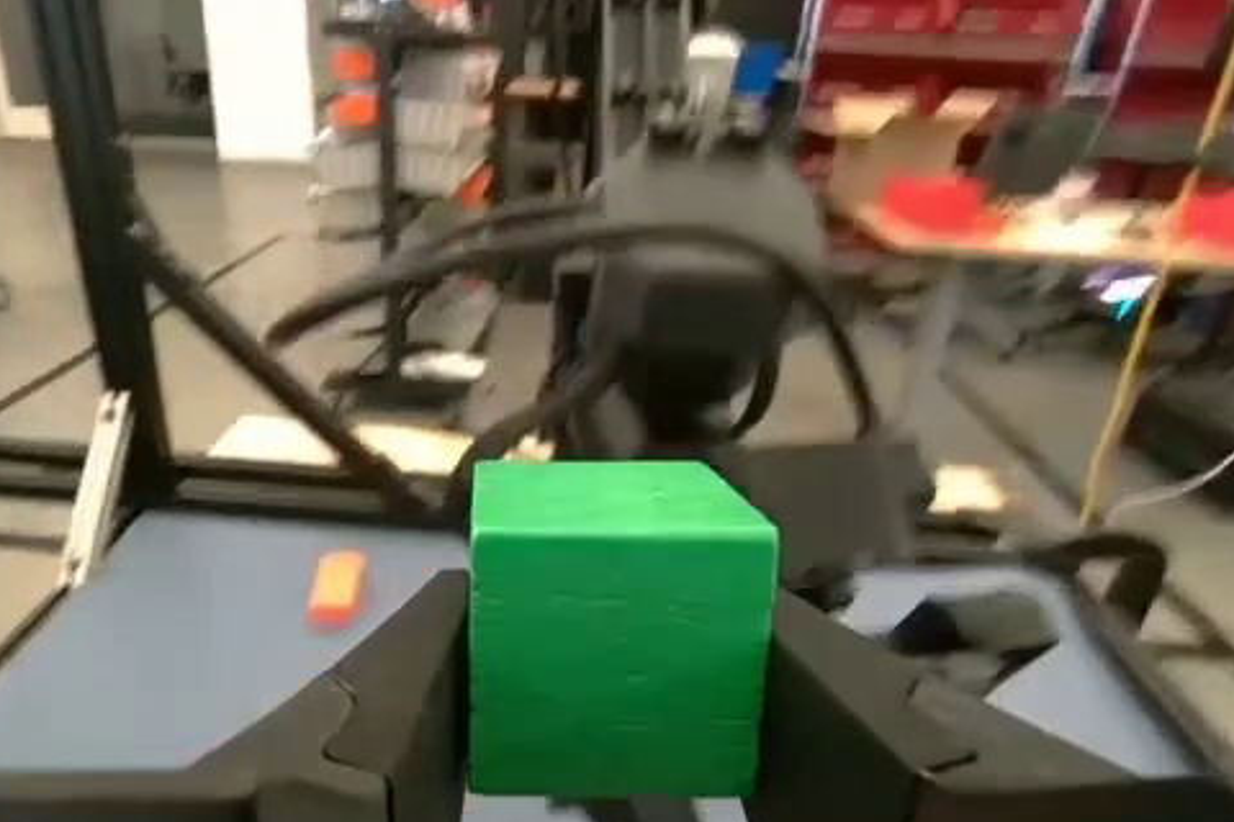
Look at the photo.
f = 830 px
Operator: how wide would u say the block near (620, 545) is
Robot: about 0.030 m
Operator: So how far away from us is the block near (620, 545) in this picture?
Robot: about 0.081 m
